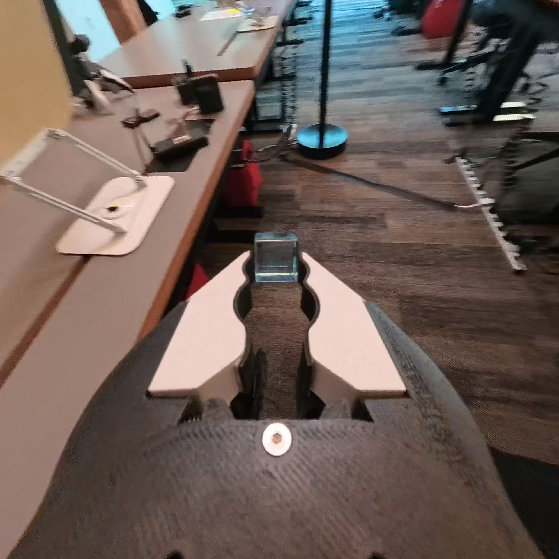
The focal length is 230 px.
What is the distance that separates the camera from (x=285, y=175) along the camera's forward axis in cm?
166.2

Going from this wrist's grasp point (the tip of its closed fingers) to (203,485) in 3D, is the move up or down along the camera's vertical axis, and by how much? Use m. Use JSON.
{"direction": "down", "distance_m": 0.053}

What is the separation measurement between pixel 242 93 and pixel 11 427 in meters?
0.93

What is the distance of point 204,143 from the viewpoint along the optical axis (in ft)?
1.93

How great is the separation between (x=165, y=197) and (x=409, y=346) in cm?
53.6

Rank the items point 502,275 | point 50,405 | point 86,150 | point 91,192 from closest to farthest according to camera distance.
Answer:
point 50,405
point 86,150
point 91,192
point 502,275

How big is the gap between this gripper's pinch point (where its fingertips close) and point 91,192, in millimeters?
601

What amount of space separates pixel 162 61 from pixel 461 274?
157.5 centimetres

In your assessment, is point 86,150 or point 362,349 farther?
point 86,150

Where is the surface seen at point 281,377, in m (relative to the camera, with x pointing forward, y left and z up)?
(0.937, -0.010, -0.392)

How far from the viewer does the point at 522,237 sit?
3.760ft

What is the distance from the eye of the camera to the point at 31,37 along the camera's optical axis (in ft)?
1.16

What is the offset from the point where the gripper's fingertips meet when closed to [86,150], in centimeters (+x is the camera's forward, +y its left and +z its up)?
(29.8, 37.0, 23.3)

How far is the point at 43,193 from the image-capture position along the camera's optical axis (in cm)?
36.2

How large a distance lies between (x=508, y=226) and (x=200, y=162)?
147.5 cm

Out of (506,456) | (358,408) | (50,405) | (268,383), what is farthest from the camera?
(268,383)

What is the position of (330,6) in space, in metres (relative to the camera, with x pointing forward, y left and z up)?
(1.202, -0.263, 1.400)

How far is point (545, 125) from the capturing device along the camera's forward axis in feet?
5.50

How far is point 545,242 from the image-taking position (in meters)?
1.12

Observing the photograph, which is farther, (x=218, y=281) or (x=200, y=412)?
(x=218, y=281)

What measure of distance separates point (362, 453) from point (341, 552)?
0.01 m

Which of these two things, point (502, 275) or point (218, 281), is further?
point (502, 275)

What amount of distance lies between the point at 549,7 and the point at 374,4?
4.83 meters

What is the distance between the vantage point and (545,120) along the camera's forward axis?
1711 millimetres

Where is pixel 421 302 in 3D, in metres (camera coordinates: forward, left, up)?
(1.045, -0.631, -0.103)

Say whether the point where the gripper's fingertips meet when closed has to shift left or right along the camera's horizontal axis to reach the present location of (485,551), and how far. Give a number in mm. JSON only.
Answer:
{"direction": "right", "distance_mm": 33}

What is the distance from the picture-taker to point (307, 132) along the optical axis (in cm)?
180.4
